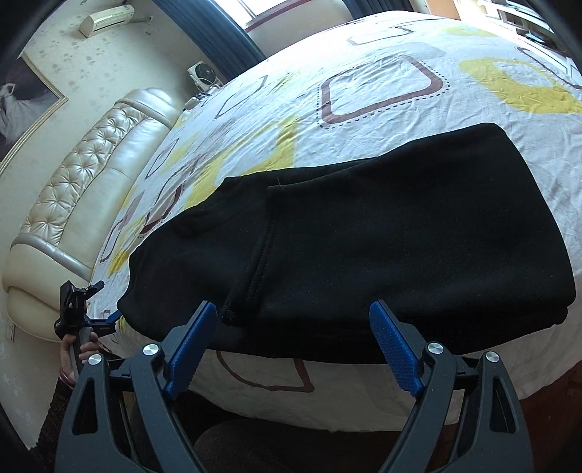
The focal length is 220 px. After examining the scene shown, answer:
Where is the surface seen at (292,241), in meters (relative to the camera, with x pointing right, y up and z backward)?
(-0.002, 0.001, -0.181)

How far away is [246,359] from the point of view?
7.05 inches

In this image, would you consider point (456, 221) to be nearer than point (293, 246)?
Yes

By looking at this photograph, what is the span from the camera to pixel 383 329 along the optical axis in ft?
0.295

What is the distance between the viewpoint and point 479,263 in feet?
0.304

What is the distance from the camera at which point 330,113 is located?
0.301 meters

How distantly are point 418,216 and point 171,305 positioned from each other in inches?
11.43

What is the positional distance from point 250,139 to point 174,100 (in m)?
1.783

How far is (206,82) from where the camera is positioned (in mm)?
1972

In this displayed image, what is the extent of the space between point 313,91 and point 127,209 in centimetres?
97.9

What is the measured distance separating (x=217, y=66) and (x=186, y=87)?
1.900ft

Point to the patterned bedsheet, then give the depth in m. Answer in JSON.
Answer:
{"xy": [382, 84], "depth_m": 0.280}

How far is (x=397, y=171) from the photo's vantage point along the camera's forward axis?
148 mm

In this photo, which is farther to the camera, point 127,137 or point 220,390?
point 127,137

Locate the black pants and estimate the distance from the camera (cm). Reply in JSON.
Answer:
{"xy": [363, 236], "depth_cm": 14.9}

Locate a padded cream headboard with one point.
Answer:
[84, 189]

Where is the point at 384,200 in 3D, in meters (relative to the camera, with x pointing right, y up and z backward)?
(0.066, 0.032, -0.152)

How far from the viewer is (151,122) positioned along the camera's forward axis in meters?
1.227

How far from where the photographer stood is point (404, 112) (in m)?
0.223

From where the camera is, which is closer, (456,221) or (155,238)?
(456,221)
